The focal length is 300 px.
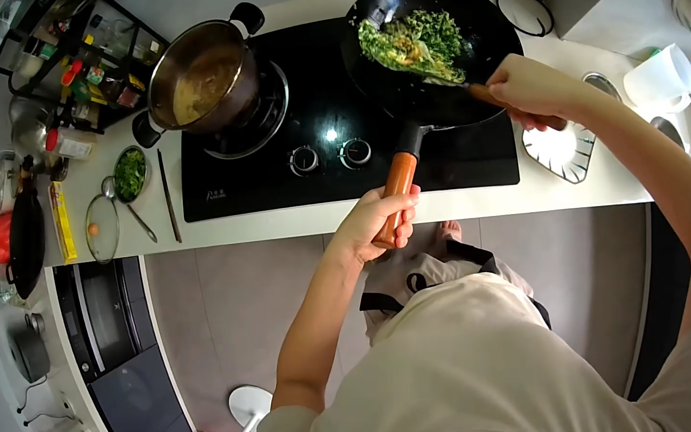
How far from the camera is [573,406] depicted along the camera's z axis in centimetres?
12.5

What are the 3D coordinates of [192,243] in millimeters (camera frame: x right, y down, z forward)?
(-366, 57, 640)

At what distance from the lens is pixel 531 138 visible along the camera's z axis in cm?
53.6

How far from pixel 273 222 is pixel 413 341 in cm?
39.7

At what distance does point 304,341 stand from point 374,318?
164 mm

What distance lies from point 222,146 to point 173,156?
201 millimetres

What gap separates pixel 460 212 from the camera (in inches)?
22.65

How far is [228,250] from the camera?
146.2cm

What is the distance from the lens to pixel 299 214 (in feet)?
1.89

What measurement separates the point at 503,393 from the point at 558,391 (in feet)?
0.14

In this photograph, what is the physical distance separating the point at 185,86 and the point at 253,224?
333 millimetres

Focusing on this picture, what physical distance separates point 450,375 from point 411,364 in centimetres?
3.9

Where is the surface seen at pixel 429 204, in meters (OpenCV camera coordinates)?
(0.167, -0.024, 0.581)

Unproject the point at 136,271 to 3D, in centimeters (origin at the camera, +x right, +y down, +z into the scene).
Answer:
(-124.9, 29.0, 142.2)

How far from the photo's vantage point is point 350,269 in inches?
14.53

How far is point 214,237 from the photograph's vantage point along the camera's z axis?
63.0 cm

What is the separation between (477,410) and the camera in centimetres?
15.2

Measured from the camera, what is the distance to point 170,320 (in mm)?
1519
